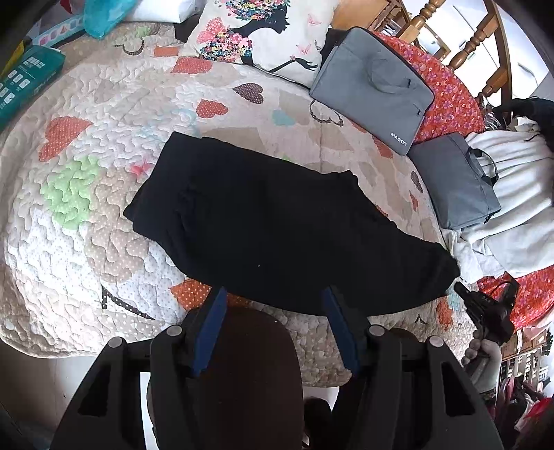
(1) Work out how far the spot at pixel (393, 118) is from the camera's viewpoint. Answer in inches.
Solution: Measured from the camera, the spot at pixel (393, 118) is 20 in away.
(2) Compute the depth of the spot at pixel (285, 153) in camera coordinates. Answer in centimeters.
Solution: The spot at pixel (285, 153) appears at a camera distance of 34 cm.
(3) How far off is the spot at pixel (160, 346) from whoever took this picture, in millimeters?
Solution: The distance between the lens and the spot at pixel (160, 346) is 62 mm.
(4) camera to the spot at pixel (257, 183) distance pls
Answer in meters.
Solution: In this image, the depth of the spot at pixel (257, 183) is roughly 0.26 m.
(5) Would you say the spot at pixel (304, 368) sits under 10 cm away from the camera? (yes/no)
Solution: no
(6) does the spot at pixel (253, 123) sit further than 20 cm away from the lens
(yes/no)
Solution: yes
